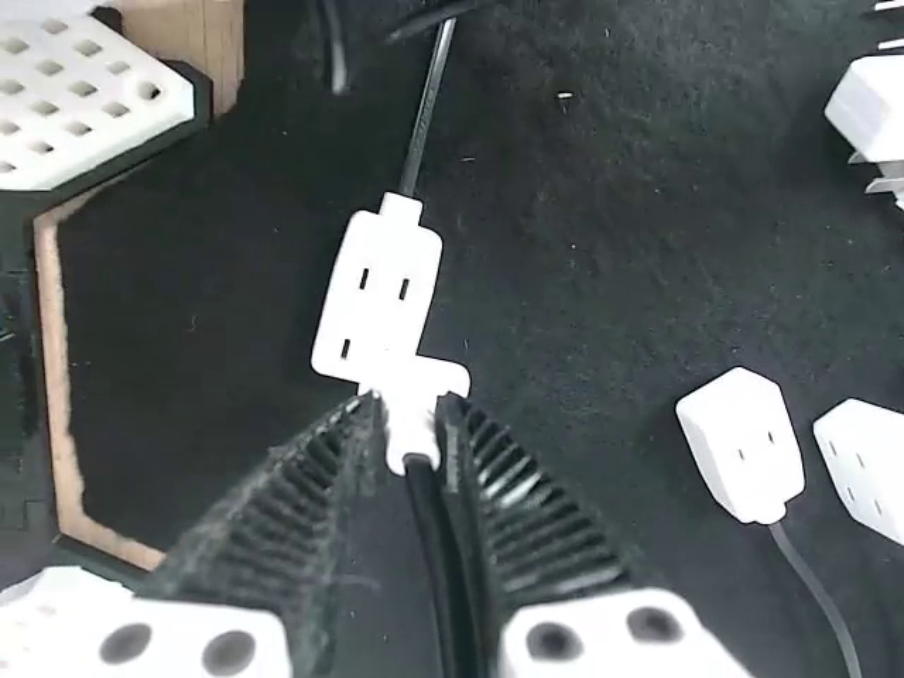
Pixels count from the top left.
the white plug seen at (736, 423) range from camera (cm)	21.4
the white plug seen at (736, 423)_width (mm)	33
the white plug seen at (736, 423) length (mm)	57
